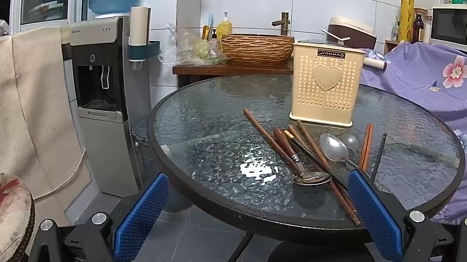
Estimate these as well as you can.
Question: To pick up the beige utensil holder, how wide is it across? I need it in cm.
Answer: Roughly 13.0 cm

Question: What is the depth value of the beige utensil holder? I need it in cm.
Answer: Roughly 40.5 cm

